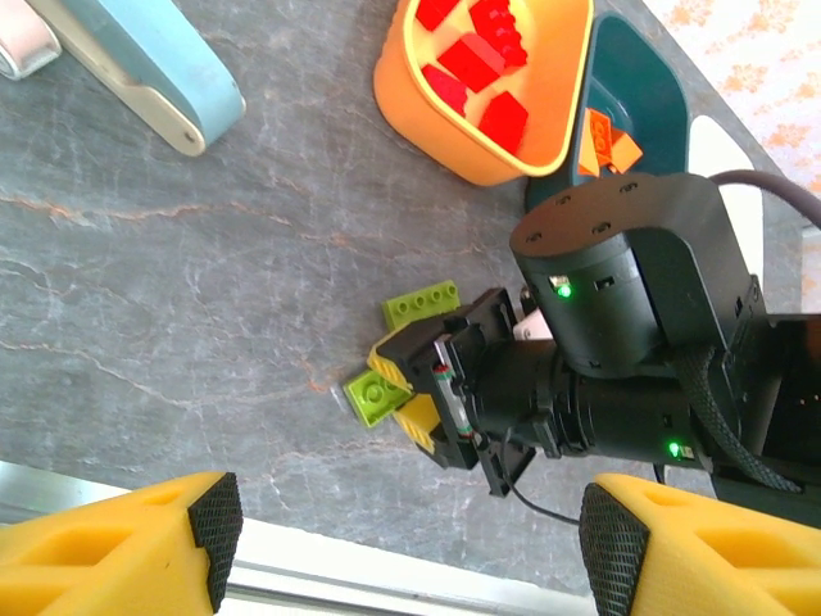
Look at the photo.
displacement to the small red studded plastic brick @ (452, 90), fingertip origin, gripper axes
Measure in mm. No need to be exact. Answer: 30 millimetres to the right, 55 millimetres up and 348 millimetres forward.
how do i move the hand so it points straight at the red lego @ (477, 64), left/right and up/down
Measure in mm. No need to be exact. Answer: 53 millimetres to the right and 73 millimetres up.
Given the gripper's current pointing direction, how far ahead of the fingertips is the red lego @ (477, 64) (mm)? No need to be exact. Answer: 390 millimetres.
